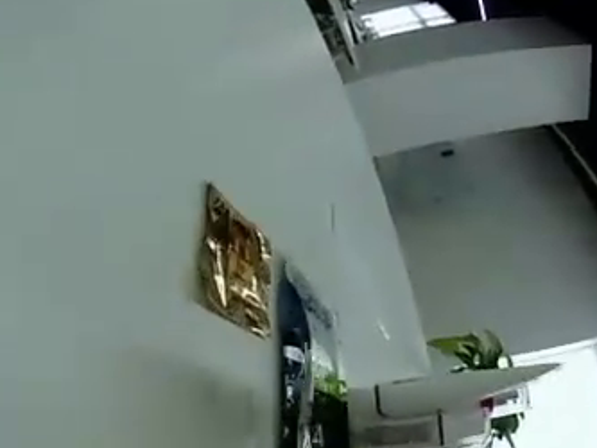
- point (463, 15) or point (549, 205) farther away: Point (463, 15)
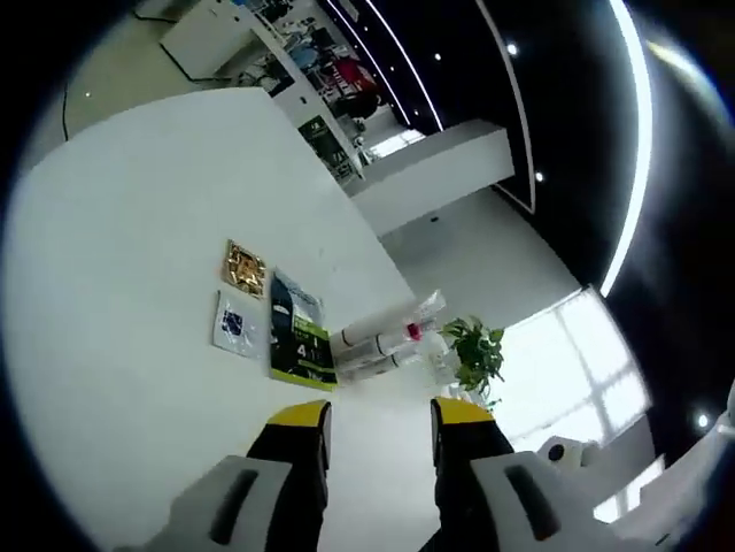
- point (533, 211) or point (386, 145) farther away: Point (386, 145)
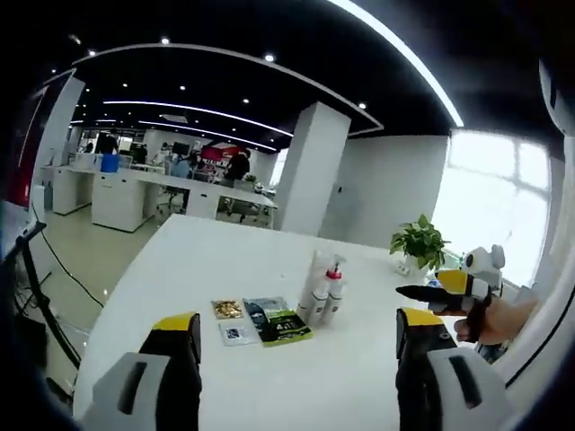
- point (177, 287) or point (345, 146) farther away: Point (345, 146)
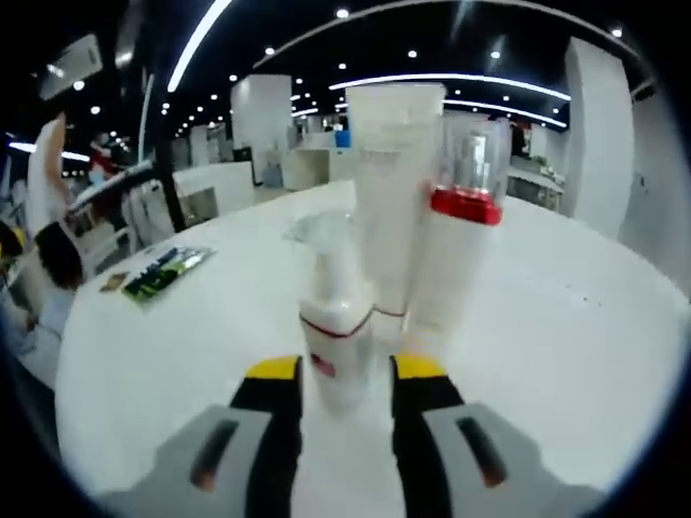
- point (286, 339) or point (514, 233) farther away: Point (514, 233)
